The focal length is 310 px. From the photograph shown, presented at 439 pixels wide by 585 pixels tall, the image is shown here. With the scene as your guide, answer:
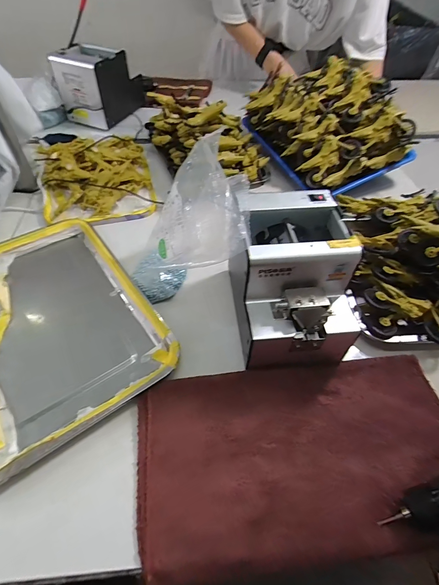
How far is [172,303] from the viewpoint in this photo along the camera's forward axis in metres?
0.47

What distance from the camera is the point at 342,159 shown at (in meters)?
0.59

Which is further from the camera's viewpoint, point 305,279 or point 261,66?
point 261,66

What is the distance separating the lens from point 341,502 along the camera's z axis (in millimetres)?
312

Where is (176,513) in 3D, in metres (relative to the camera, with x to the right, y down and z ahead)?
(-0.041, 0.212, 0.302)

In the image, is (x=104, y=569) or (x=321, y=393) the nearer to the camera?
(x=104, y=569)

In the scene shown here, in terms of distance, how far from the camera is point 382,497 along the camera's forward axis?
1.042 ft

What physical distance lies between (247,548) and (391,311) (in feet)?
1.06

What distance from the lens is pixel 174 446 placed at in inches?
13.44

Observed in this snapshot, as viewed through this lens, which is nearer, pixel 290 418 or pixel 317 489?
pixel 317 489

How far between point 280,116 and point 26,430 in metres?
0.66

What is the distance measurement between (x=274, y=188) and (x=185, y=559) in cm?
60.8

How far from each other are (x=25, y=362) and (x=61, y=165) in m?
0.39

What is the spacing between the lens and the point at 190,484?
0.32 metres

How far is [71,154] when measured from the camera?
61.6 cm

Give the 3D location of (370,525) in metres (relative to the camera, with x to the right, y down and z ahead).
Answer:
(0.144, 0.222, 0.299)

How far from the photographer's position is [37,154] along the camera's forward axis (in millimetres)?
688

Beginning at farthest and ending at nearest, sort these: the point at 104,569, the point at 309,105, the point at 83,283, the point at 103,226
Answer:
the point at 309,105 → the point at 103,226 → the point at 83,283 → the point at 104,569

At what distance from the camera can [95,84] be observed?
698mm

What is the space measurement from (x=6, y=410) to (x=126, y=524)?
0.608ft

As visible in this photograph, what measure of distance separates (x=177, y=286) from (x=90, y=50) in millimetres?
658

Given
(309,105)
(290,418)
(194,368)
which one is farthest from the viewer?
(309,105)

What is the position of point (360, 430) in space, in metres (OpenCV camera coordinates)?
(0.160, 0.156, 0.356)
